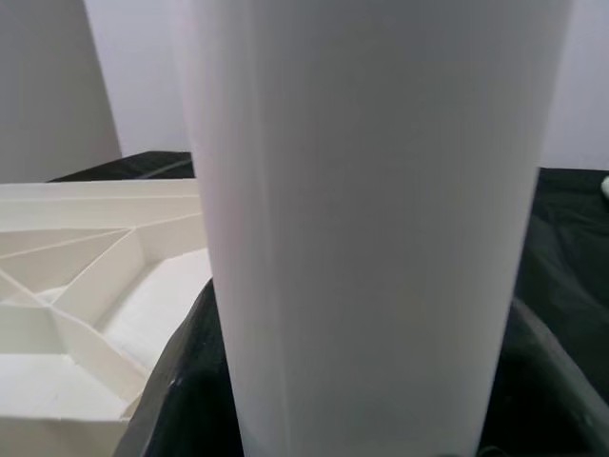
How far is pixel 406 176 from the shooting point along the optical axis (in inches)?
1.77

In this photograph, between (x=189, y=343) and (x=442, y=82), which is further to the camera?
(x=189, y=343)

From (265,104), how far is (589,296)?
0.279m

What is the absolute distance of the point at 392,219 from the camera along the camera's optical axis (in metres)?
0.047

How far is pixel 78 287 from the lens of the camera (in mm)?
240

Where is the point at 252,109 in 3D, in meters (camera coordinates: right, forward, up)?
(-0.006, 0.044, 0.013)

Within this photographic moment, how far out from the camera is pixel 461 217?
0.156 feet

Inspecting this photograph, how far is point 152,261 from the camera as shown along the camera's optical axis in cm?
31.5

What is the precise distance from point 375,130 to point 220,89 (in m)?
0.019

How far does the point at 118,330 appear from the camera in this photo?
245mm

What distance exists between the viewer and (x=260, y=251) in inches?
1.99

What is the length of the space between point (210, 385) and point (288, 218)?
3.0cm

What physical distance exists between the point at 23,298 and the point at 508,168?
27.0 centimetres

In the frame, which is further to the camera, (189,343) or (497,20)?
(189,343)

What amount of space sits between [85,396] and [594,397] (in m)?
0.237

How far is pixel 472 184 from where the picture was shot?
0.046 meters

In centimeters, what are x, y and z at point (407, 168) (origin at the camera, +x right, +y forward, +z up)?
(1.2, 4.5, 0.6)

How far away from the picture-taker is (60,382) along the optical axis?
221 millimetres

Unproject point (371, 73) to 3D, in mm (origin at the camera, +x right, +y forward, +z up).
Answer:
(7, 41, 16)
